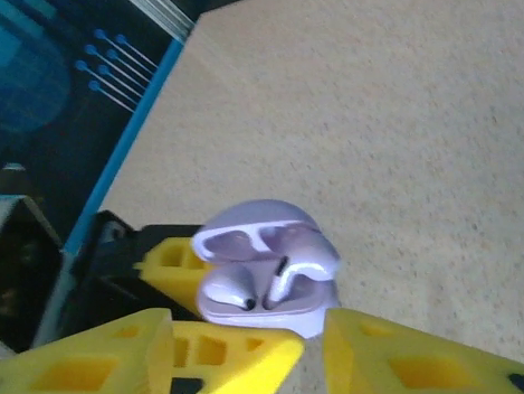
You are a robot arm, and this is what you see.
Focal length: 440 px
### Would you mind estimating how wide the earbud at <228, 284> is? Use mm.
18

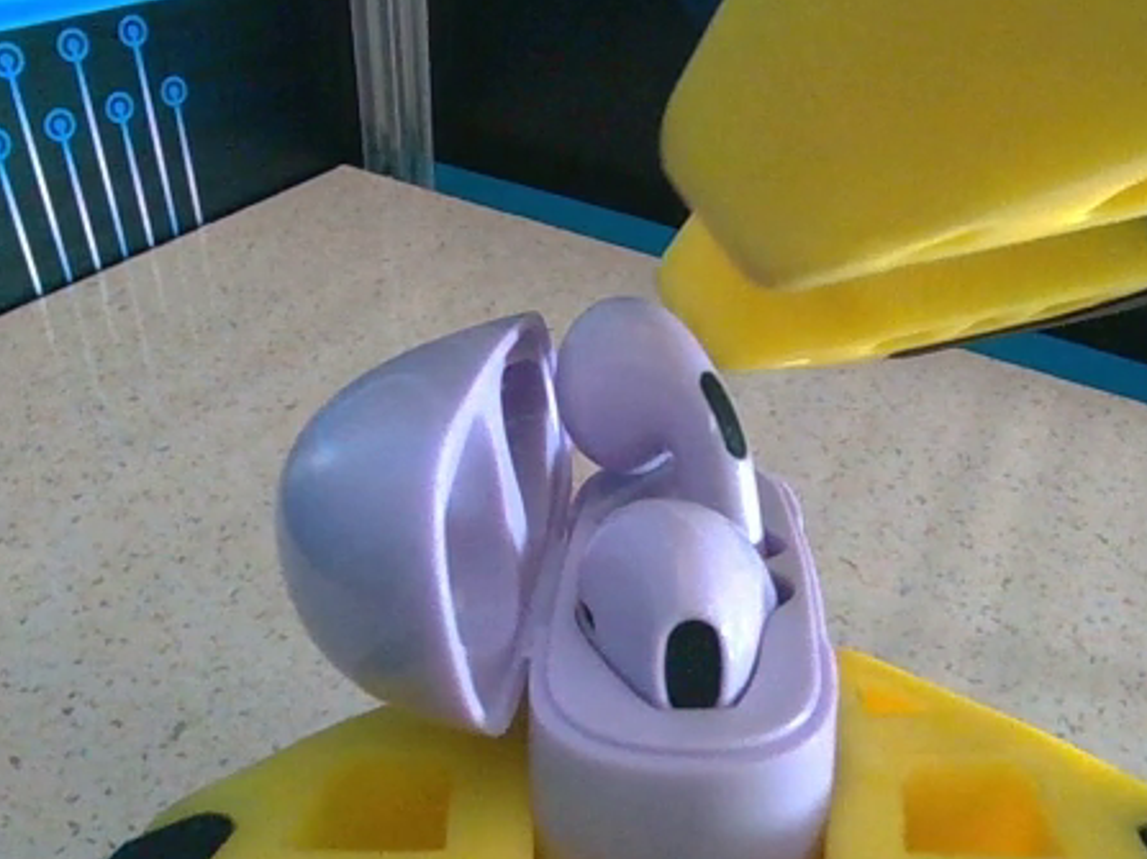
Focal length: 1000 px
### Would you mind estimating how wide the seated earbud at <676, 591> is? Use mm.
13

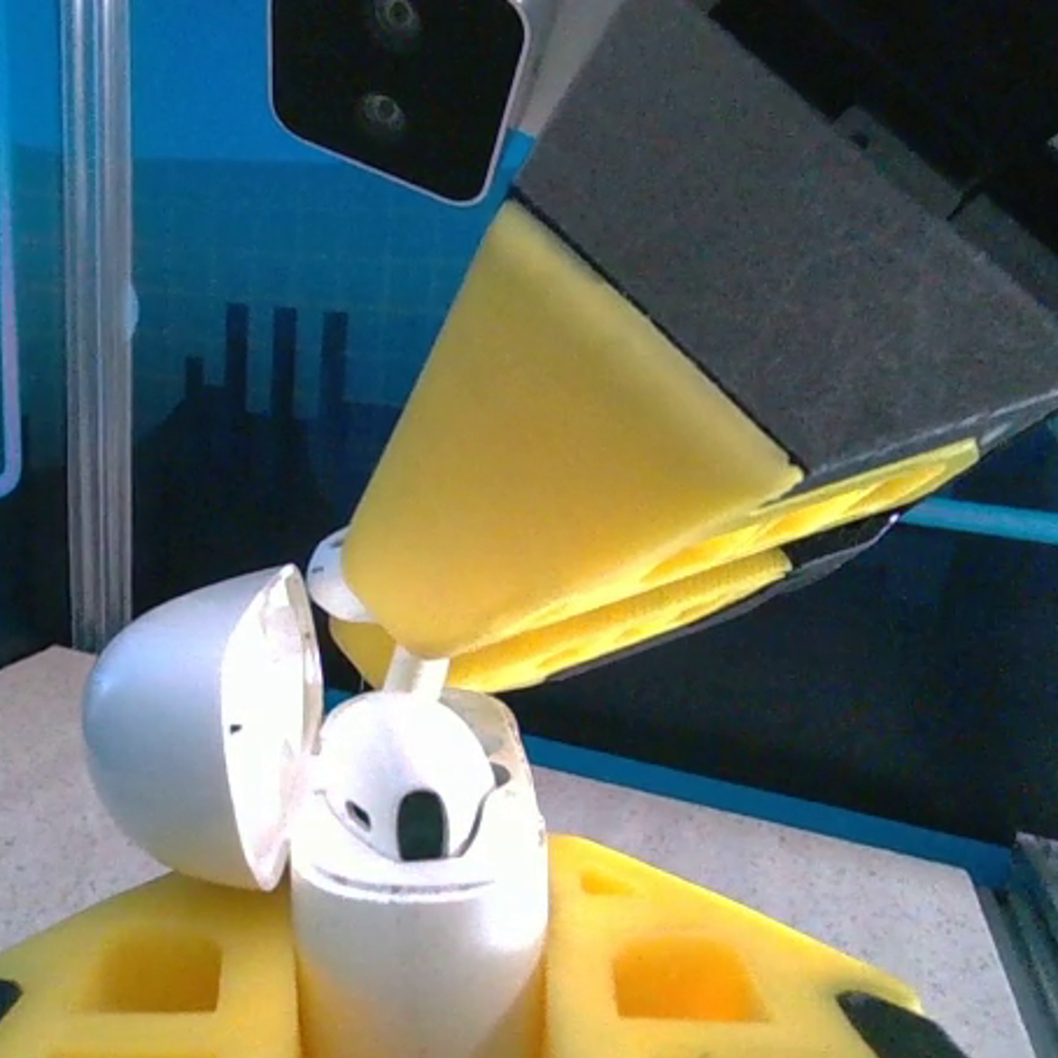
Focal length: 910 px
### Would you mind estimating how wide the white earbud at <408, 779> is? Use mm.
14

